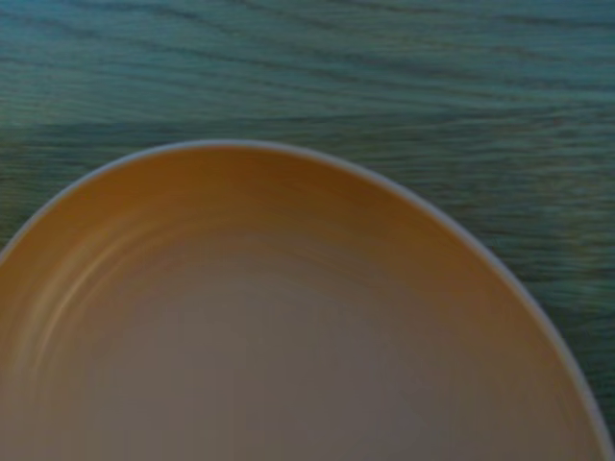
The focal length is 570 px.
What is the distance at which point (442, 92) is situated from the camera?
5.59 inches

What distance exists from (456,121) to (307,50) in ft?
0.140

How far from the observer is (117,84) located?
0.162m

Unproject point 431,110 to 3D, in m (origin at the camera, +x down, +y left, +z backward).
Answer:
(-0.030, -0.029, -0.142)

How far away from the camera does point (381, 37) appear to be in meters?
0.146

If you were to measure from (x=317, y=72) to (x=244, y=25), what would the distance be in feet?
0.081

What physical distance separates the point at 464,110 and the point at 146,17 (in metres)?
0.091

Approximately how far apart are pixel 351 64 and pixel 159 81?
0.053m

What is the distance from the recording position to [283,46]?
15.2cm

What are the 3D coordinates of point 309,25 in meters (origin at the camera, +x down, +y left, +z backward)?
(-0.054, 0.001, -0.151)

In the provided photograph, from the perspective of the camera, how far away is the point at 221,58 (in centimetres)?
15.6

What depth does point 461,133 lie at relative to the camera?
0.140 m

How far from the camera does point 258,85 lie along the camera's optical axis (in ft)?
0.501

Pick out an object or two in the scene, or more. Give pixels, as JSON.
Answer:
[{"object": "plate", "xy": [279, 327]}]

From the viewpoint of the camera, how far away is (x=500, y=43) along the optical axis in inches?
5.49
